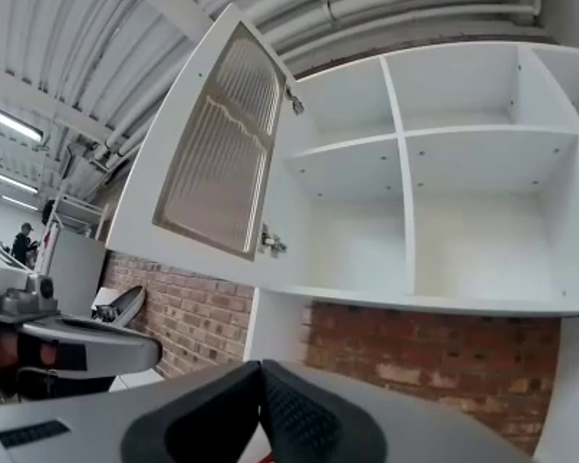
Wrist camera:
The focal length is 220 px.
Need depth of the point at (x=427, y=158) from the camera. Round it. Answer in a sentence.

The distance from the camera to the point at (x=427, y=158) comes out to 0.45m.

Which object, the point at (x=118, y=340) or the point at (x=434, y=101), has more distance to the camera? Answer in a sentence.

Checking the point at (x=118, y=340) against the point at (x=434, y=101), the farther from the camera turns out to be the point at (x=434, y=101).

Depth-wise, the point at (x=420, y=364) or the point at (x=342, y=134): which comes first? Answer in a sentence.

Of the point at (x=420, y=364) and the point at (x=342, y=134), the shallower in depth is the point at (x=420, y=364).

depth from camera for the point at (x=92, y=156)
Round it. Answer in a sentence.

Seen from the camera, the point at (x=92, y=156) lies at a depth of 2.15m.

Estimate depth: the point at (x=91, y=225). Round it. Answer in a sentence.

In this image, the depth of the point at (x=91, y=225) is roughly 2.12m.

